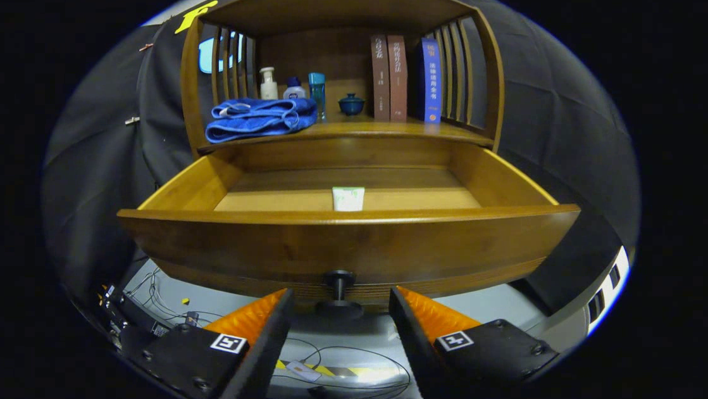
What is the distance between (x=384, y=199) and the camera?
322mm

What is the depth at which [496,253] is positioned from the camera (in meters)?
0.137

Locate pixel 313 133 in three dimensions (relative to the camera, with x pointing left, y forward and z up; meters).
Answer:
(0.059, 0.292, 0.113)

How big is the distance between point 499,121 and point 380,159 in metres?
0.254

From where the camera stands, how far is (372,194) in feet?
1.116

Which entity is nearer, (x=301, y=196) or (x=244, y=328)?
(x=244, y=328)

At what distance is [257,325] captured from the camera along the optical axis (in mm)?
82

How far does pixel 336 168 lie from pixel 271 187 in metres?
0.139

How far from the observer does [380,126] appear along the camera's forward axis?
339mm

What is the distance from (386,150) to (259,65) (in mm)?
521

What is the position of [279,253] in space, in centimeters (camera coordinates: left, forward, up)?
(5.1, 13.1, -4.2)

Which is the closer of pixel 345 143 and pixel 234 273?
pixel 234 273

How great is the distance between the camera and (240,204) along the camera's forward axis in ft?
1.026

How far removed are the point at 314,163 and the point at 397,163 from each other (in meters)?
0.173

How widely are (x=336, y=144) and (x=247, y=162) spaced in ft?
0.676

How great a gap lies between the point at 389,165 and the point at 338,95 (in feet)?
1.091

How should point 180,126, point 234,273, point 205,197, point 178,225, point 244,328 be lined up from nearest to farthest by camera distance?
1. point 244,328
2. point 178,225
3. point 234,273
4. point 205,197
5. point 180,126

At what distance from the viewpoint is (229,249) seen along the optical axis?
13.1 centimetres

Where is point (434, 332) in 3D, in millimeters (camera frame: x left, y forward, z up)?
(-41, 76, -75)

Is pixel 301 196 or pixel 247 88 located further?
pixel 247 88

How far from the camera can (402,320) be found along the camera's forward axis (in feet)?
0.342

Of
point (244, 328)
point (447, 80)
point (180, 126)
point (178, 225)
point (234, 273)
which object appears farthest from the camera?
point (180, 126)

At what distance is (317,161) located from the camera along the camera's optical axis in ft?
1.381
